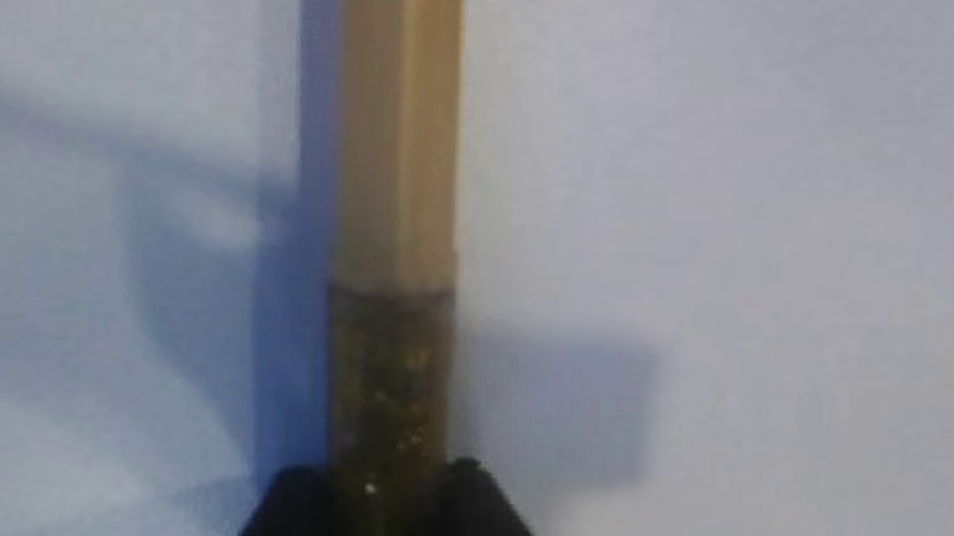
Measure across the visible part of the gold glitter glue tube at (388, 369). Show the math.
Real span ≈ 1.3 cm
Endpoints: (330, 367), (448, 373)
Apparent span = √((448 - 330)² + (373 - 367)²) = 118 px
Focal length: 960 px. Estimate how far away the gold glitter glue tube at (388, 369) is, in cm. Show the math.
Depth = focal length · real span / apparent span = 960 · 1.3 / 118 = 10.6 cm
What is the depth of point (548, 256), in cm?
11.3
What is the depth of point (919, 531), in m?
0.138
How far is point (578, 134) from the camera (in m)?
0.108
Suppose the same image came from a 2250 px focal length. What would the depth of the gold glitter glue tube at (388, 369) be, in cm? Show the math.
Depth = focal length · real span / apparent span = 2250 · 1.3 / 118 = 24.8 cm
